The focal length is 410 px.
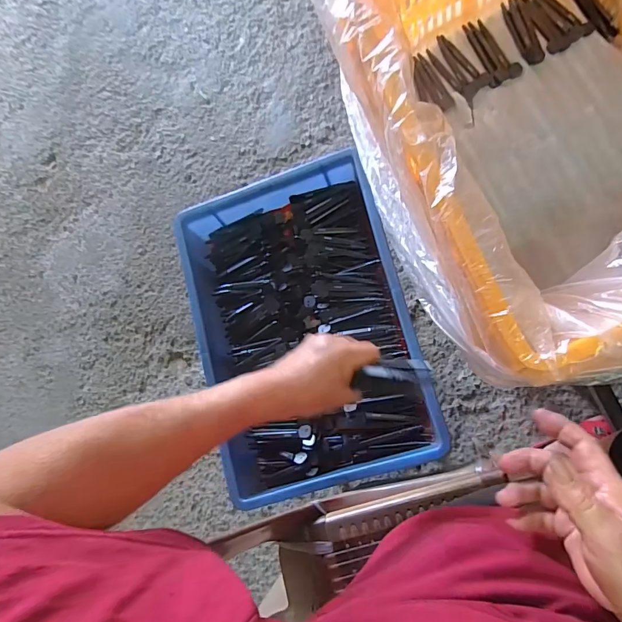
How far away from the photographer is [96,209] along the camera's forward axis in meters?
1.193

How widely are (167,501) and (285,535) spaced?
60.5cm

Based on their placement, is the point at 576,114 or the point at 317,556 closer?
the point at 317,556

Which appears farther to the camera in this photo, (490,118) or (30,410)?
(30,410)

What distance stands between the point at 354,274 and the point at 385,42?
0.279 metres

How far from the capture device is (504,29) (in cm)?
55.2

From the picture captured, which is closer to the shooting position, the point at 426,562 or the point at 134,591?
the point at 134,591

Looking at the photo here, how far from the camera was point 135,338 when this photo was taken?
108.5cm

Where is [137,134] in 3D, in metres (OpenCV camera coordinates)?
(-0.444, -0.445, 1.211)

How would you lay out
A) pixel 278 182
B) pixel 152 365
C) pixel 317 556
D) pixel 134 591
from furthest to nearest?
pixel 152 365 → pixel 278 182 → pixel 317 556 → pixel 134 591

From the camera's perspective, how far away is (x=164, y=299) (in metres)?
1.092

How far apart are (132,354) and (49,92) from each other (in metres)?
0.796

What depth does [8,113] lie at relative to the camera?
1.347 meters

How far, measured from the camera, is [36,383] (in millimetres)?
1141

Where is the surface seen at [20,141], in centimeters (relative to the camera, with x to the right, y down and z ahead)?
(-79.6, -45.0, 131.6)

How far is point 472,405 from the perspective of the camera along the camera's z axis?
2.641 ft

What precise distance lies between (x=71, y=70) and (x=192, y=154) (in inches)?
18.37

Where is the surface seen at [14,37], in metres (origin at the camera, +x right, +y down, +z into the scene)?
(-0.832, -0.756, 1.397)

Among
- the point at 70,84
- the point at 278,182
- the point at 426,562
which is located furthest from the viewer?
the point at 70,84

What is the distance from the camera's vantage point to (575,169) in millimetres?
483

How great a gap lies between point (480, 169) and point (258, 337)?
369 millimetres

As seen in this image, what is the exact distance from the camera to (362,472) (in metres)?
0.472

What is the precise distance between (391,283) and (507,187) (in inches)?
7.06
